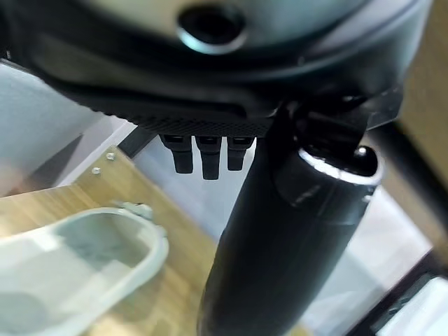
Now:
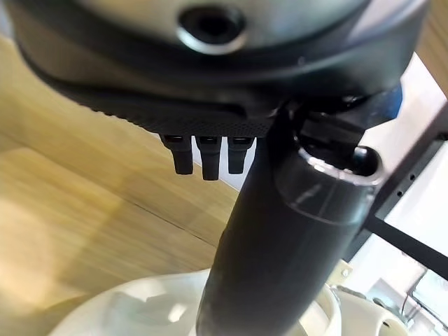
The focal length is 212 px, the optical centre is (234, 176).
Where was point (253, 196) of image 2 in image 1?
on the gripper
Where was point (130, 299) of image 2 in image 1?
out of view
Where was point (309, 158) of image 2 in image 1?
on the gripper
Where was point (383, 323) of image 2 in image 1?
out of view
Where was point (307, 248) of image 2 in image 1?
on the gripper
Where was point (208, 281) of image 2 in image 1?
on the gripper
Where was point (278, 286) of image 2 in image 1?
on the gripper
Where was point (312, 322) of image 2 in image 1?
out of view
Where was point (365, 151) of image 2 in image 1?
on the gripper
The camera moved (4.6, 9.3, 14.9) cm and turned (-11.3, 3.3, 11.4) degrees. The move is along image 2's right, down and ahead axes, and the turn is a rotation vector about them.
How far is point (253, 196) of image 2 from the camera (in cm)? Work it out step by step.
In image 1: it moves with the camera, so can't triangulate
Depth ≈ 6.5 cm
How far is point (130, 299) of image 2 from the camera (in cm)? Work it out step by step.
In image 1: out of view, so can't triangulate
Depth ≈ 10.7 cm
